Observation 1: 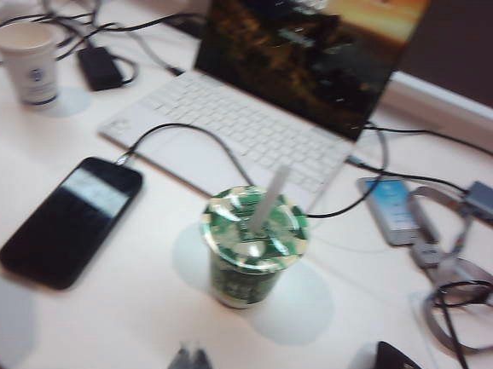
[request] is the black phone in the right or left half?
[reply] Left
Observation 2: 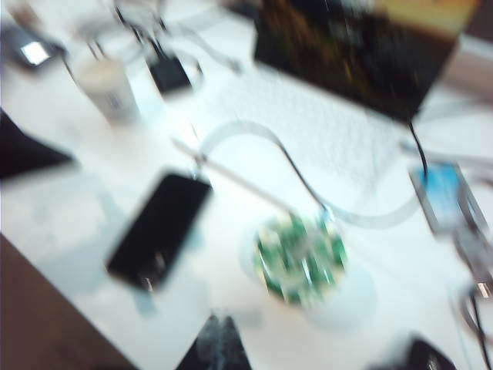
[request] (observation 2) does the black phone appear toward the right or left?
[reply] Left
